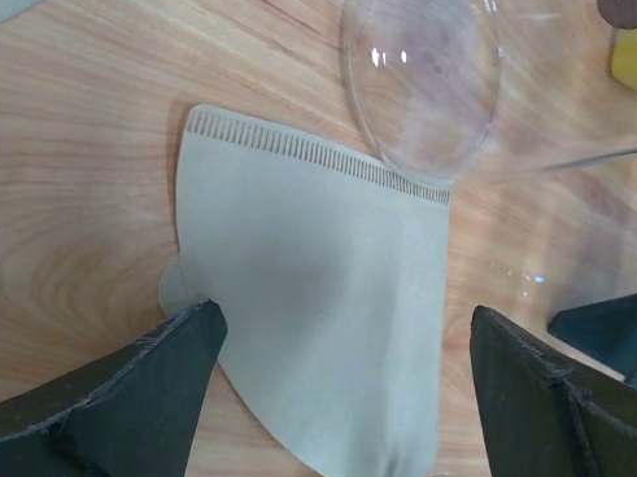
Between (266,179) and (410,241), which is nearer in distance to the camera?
(266,179)

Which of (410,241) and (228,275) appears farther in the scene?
(410,241)

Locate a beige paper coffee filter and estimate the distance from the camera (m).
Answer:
[328,271], 0.181 m

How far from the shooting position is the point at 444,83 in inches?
8.15

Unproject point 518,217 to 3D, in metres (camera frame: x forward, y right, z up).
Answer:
(0.248, 0.090, 0.010)

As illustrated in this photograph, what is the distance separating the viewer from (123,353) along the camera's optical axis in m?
0.107

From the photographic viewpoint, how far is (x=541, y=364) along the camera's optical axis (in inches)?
3.91

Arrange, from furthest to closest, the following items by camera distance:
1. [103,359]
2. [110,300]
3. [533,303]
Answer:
[533,303] → [110,300] → [103,359]

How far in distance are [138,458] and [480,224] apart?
17.2 cm

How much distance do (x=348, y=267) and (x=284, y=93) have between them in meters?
0.060

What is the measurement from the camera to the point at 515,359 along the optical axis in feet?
0.354

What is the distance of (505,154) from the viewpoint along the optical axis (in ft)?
0.774

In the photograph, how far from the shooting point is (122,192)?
0.455 feet

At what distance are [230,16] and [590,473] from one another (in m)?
0.134

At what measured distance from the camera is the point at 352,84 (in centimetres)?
17.8

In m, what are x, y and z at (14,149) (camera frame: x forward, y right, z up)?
(0.123, -0.065, 0.019)

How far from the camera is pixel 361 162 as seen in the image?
186mm

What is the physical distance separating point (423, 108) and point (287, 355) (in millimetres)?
100
